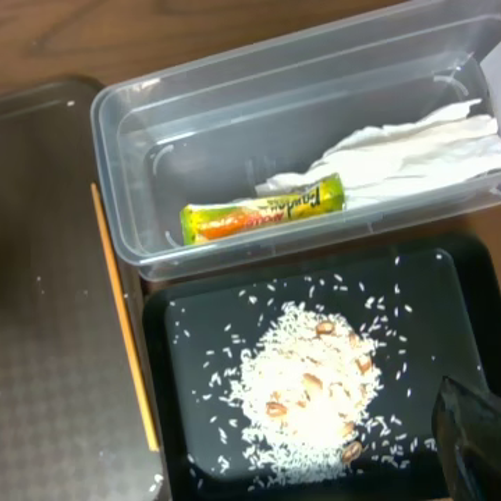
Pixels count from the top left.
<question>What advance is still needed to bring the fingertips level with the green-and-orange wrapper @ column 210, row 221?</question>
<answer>27.5 cm ahead.</answer>
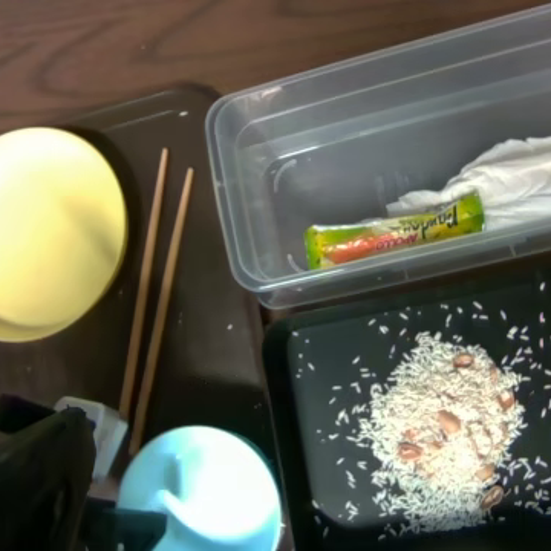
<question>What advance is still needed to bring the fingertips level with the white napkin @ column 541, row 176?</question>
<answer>28.9 cm ahead.</answer>
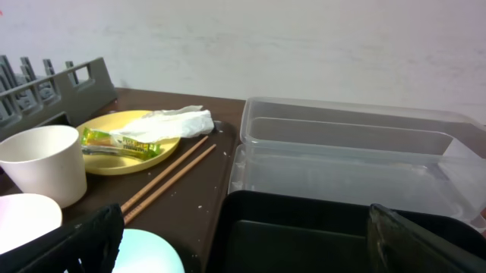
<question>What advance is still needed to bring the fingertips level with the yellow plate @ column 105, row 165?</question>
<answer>24.4 cm ahead.</answer>
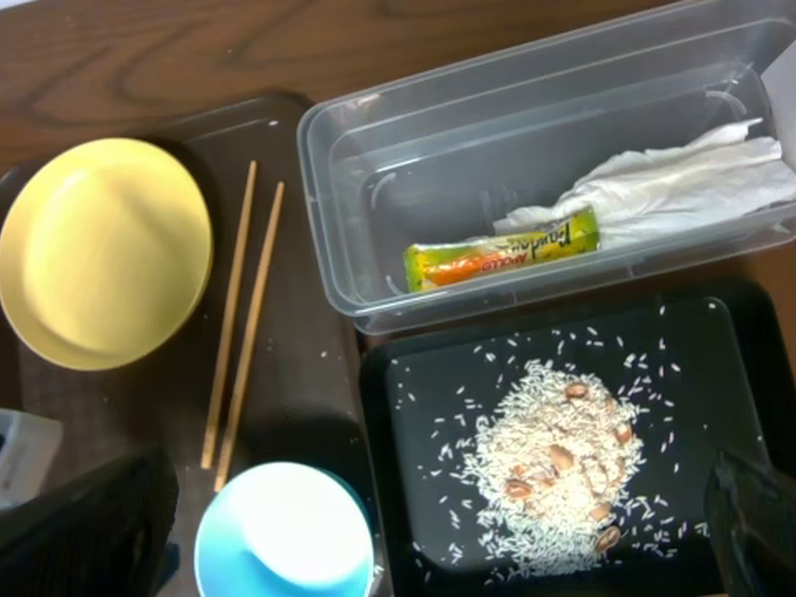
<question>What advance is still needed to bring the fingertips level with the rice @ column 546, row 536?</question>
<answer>19.1 cm ahead.</answer>
